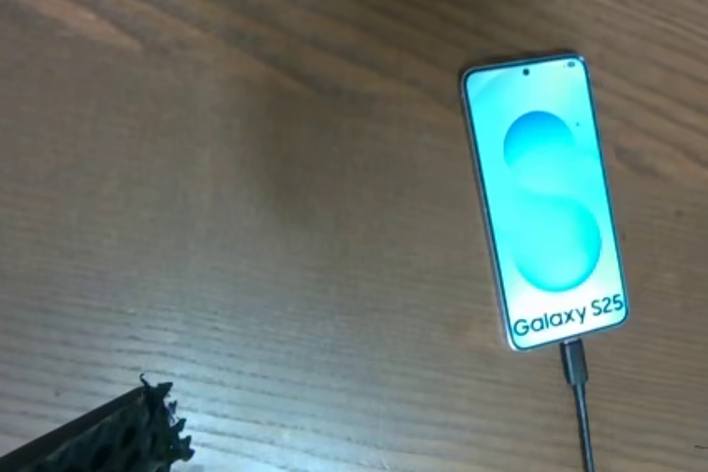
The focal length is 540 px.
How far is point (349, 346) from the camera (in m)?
0.263
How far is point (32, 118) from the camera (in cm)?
22.7
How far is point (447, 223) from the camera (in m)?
0.273
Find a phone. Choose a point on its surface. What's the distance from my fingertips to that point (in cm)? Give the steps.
Where the fingertips would meet: pixel (429, 424), depth ~ 9.5 cm
Phone: pixel (527, 97), depth ~ 27.4 cm
Forward = object depth - fingertip depth = 27.4 - 9.5 = 17.9 cm
Right of the fingertips ~ 4.8 cm
Down from the fingertips ~ -10.3 cm
Distance = sqrt(forward**2 + right**2 + down**2) = sqrt(17.9**2 + 4.8**2 + (-10.3)**2) = 21.2 cm
